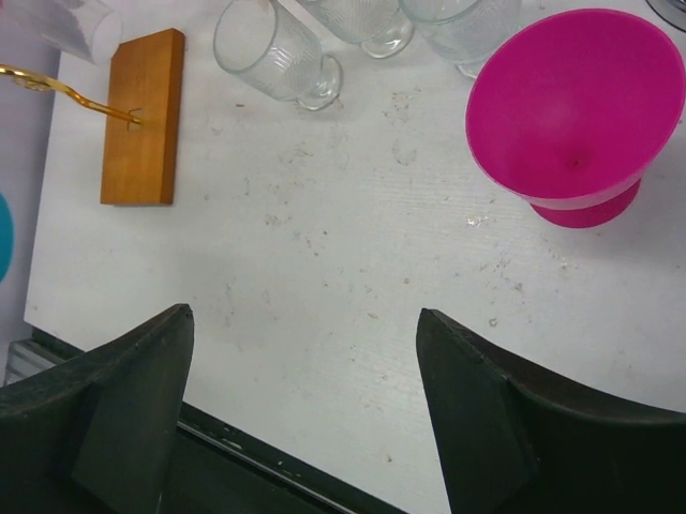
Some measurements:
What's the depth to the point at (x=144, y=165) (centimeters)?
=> 55.6 centimeters
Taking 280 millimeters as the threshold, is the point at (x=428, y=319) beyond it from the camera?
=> no
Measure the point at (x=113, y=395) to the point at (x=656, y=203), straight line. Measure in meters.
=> 0.358 meters
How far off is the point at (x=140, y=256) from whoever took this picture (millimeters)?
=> 581 millimeters
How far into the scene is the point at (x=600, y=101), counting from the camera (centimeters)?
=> 24.7 centimeters
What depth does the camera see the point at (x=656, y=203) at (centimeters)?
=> 32.7 centimeters
